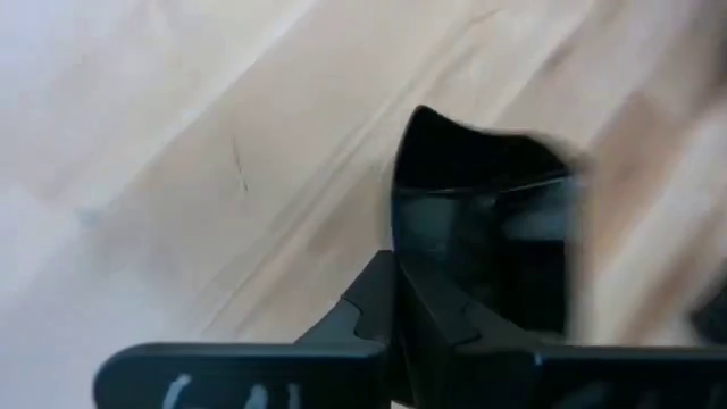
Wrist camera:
What's the depth of the held plate @ (489, 227) in this frame?
Options: 10 centimeters | 14 centimeters | 7 centimeters
14 centimeters

Tell me how far it is between the surface at (660, 215) and the held plate @ (489, 227).
Options: 8 centimeters | 11 centimeters | 16 centimeters
11 centimeters

How far is the surface at (493, 140) from me, looking through this camera?
Options: 15 centimeters | 11 centimeters
15 centimeters

What's the camera's distance to the surface at (458, 309)?
Options: 15 centimeters | 7 centimeters | 3 centimeters
7 centimeters

how far between the surface at (458, 309) and the surface at (467, 91)
Options: 5 centimeters | 8 centimeters | 12 centimeters | 3 centimeters
12 centimeters

Okay, the surface at (660, 215) versus the surface at (245, 331): which one's closer to the camera?
Options: the surface at (660, 215) | the surface at (245, 331)
the surface at (245, 331)

Depth to the surface at (236, 201), please.
Options: 7 centimeters | 14 centimeters | 29 centimeters | 4 centimeters
14 centimeters

Tell me the distance between the camera and the surface at (467, 91).
Options: 8 centimeters | 17 centimeters
17 centimeters

